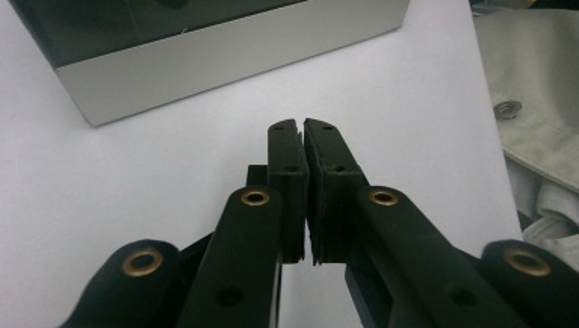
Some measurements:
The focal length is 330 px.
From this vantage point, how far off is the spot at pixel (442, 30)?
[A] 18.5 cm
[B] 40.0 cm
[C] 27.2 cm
[A] 18.5 cm
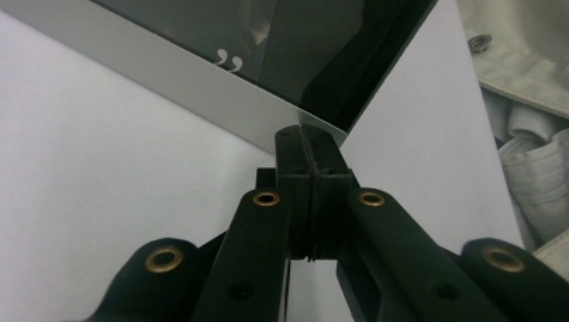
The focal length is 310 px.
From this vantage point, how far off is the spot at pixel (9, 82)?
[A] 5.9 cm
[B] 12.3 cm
[B] 12.3 cm
